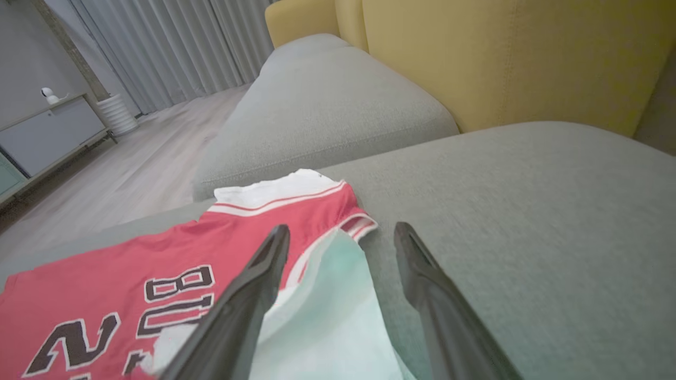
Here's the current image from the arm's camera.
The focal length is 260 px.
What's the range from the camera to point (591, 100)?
Roughly 40.0 centimeters from the viewpoint.
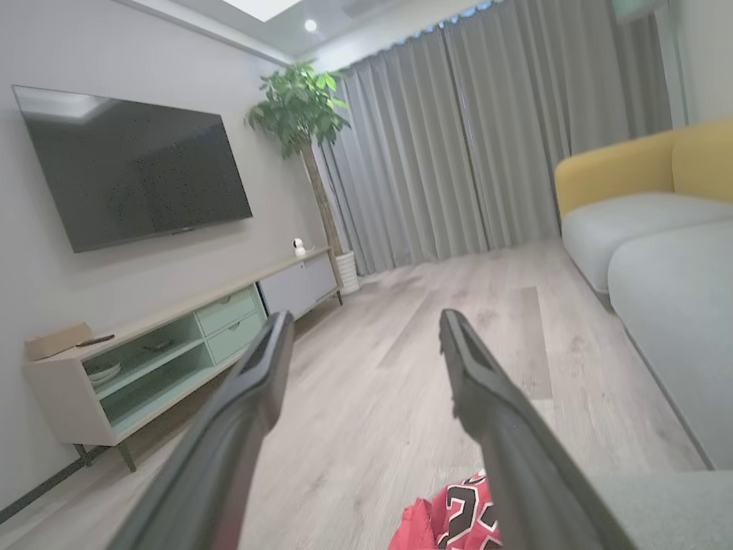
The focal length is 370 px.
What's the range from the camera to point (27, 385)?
Roughly 141.8 centimeters from the viewpoint.
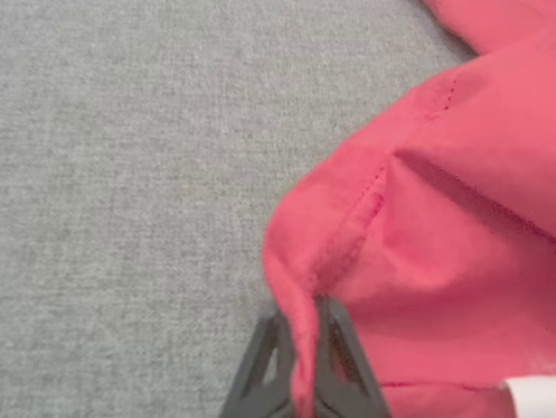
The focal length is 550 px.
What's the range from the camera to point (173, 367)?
Roughly 10.6 centimeters from the viewpoint.
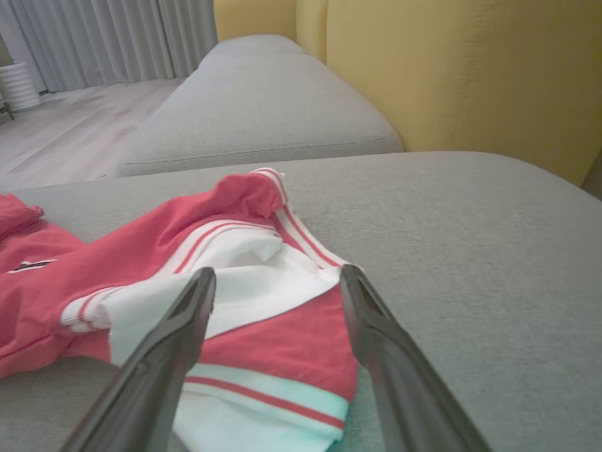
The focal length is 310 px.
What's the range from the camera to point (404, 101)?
Roughly 63.3 centimeters from the viewpoint.
